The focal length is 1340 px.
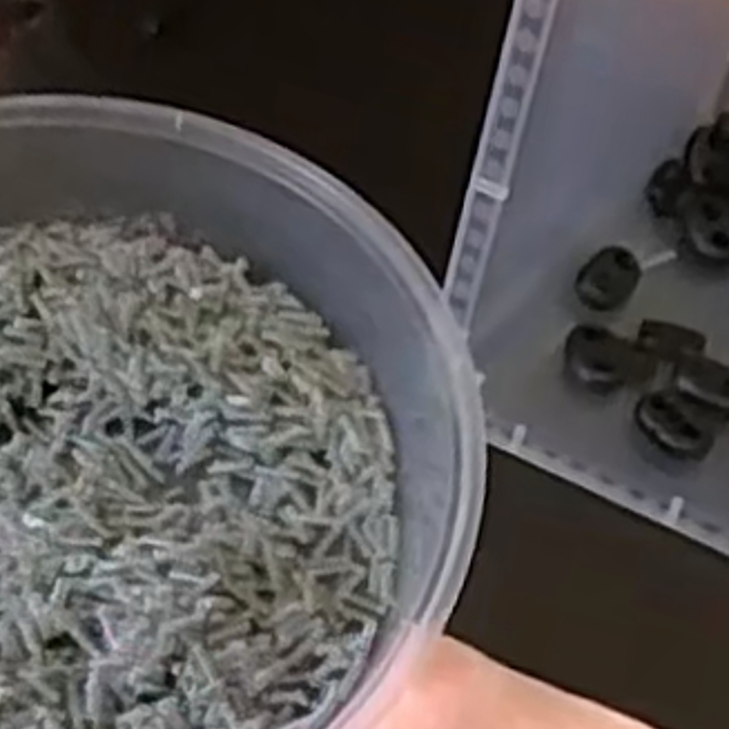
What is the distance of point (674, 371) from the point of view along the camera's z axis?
14.90 inches

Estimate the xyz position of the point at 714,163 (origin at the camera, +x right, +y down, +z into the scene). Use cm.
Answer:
(10.4, -6.0, 42.4)

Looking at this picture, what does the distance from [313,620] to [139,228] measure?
0.14m

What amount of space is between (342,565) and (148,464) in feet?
0.20

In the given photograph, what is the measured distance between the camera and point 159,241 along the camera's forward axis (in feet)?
1.29

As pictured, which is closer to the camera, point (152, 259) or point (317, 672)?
point (317, 672)

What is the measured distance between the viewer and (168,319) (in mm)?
366

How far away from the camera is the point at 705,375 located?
1.236ft

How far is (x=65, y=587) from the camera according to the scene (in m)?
0.32

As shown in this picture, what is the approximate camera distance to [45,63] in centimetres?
47.7

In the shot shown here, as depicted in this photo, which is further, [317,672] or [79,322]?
[79,322]

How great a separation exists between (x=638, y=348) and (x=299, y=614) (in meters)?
0.13

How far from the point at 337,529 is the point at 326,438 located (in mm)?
27

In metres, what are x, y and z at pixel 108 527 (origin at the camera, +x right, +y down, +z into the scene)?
(-0.065, 0.041, 0.334)

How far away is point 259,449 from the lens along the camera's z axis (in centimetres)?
35.8

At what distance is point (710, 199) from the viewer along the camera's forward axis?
1.363ft

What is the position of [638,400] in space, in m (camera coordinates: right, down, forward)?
(0.073, 0.010, 0.371)

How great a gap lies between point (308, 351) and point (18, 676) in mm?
122

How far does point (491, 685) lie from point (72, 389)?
142mm

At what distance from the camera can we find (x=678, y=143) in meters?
0.43

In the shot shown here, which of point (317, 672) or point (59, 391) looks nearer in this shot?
point (317, 672)
